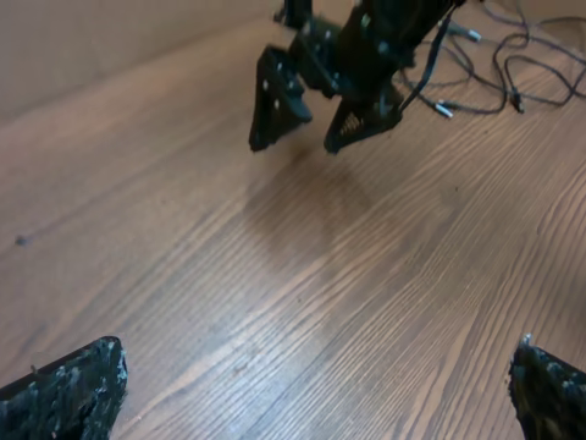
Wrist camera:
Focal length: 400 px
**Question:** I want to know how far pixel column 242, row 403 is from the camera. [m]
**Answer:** 0.344 m.

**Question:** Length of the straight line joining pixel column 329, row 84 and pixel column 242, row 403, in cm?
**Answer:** 27.4 cm.

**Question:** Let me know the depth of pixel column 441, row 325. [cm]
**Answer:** 39.9 cm.

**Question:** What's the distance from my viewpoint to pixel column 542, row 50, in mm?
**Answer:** 720 mm.

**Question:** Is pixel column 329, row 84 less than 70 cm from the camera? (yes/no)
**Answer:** Yes.

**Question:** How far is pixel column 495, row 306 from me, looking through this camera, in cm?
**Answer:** 41.7 cm.

